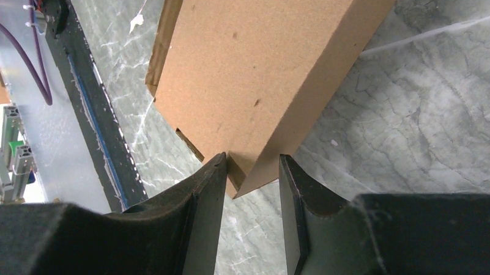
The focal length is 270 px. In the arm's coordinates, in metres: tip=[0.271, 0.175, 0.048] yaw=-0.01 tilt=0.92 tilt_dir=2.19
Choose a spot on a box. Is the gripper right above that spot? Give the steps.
Box: pixel (269, 41)
Where the gripper would land: (253, 160)
Error right in the image: about 0.018 m
Error up in the image: about 0.061 m
Image right, in the arm's axes = (cos(yaw), sin(yaw)) = (cos(-0.01), sin(-0.01)) = (1.000, -0.010)
Image up, in the arm's axes = (-sin(yaw), cos(yaw)) = (0.010, 1.000)
Move = error right * image right + error up * image up = 0.018 * (1.000, -0.010) + 0.061 * (0.010, 1.000) = (0.019, 0.061) m
Goal = tip + move = (0.271, 0.175) + (0.019, 0.061) = (0.290, 0.236) m
Distance to move = sqrt(0.019^2 + 0.061^2) = 0.064 m
Lined up (within 0.02 m)? 0.064 >= 0.02, so no
